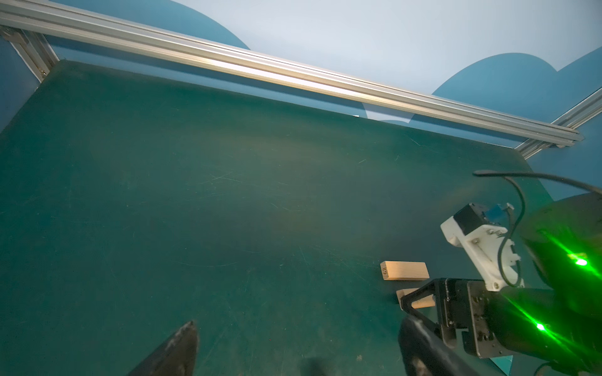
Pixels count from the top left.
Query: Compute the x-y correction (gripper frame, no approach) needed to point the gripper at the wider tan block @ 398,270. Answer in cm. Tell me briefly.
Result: Go 15.9 cm to the right and 14.5 cm down.
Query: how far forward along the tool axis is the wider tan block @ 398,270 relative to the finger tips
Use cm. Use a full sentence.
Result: Counting only the direction the gripper points, the wider tan block @ 398,270 is ahead of the jaw tips by 18.5 cm.
